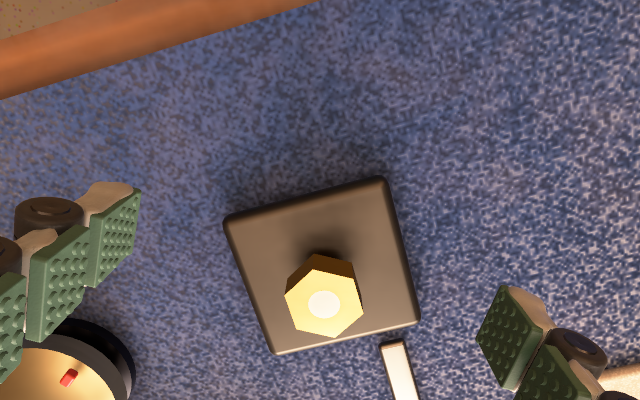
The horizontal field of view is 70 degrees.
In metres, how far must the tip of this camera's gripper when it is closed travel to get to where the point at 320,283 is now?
0.165

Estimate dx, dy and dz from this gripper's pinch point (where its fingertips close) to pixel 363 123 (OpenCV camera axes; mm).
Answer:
(33, -77, 186)

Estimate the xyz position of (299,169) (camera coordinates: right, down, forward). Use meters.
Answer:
(-0.015, -0.023, 0.347)

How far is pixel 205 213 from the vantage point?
36.0 centimetres

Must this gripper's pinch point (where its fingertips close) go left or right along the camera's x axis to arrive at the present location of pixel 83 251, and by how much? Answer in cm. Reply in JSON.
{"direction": "left", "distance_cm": 5.6}

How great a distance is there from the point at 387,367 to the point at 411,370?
21mm

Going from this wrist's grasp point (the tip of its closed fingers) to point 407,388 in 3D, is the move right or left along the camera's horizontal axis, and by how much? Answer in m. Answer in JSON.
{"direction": "right", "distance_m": 0.078}

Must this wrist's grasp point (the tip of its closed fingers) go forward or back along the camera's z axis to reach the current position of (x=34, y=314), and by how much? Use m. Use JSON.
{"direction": "back", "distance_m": 0.048}

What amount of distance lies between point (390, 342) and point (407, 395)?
56 millimetres

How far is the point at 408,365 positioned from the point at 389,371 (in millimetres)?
17

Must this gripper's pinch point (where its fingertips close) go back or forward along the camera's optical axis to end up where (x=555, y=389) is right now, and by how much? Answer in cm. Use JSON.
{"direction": "back", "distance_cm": 3.7}

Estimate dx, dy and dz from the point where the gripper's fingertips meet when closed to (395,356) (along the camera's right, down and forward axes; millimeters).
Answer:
(65, 112, 243)

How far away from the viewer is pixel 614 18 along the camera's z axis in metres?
0.307

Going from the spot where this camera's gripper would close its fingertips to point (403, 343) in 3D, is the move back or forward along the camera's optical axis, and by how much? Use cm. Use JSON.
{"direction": "forward", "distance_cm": 24.0}

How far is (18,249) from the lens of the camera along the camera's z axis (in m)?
0.094

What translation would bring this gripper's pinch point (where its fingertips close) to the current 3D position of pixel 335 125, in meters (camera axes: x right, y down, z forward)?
(0.012, -0.076, 0.187)

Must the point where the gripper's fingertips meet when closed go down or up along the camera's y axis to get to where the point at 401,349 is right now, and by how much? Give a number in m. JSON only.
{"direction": "down", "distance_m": 0.105}

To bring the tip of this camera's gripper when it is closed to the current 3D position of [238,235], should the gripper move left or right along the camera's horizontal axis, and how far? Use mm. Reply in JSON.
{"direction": "left", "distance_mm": 60}

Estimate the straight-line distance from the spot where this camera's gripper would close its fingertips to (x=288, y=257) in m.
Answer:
0.202

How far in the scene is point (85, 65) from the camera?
1.113ft
